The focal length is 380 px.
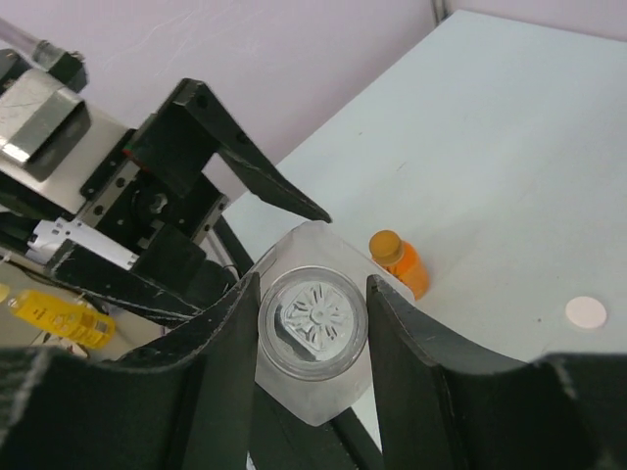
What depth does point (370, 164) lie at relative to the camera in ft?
2.36

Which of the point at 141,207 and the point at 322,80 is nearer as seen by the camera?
the point at 141,207

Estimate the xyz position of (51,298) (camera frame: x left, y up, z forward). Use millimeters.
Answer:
(487, -111, 693)

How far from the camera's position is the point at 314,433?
496mm

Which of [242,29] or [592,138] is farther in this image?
[242,29]

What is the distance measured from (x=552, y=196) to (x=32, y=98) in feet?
1.91

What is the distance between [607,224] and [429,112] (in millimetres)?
365

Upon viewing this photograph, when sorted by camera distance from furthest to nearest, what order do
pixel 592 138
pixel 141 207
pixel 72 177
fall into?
pixel 592 138 → pixel 141 207 → pixel 72 177

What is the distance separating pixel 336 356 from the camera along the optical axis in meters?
0.14

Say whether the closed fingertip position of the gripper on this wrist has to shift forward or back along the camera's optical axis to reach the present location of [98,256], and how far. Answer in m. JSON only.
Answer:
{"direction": "forward", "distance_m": 0.062}

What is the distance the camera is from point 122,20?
60.9cm

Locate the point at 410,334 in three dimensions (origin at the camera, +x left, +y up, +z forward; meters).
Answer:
(-0.021, -0.022, 0.087)

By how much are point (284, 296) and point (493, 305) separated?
0.43 m

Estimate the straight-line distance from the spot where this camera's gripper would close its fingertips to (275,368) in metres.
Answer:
0.04

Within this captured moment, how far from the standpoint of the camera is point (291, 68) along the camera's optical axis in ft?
2.61

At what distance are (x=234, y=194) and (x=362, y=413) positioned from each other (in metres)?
0.58

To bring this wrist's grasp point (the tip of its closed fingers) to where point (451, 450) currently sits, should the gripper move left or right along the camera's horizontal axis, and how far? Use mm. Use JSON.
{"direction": "right", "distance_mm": 23}

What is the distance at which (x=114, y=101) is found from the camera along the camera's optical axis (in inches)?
26.22

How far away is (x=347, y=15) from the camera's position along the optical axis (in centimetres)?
79.0

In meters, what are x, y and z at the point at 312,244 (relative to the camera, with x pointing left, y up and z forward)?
(0.002, -0.003, 0.165)

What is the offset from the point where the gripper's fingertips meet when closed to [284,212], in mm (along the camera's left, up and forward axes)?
(64, 65, 604)

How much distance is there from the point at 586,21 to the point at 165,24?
0.72 m

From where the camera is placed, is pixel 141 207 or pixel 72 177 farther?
pixel 141 207

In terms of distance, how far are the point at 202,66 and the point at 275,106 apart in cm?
17.6

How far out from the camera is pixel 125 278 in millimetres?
219

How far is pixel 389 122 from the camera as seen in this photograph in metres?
0.76

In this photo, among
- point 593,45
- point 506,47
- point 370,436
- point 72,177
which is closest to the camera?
point 72,177
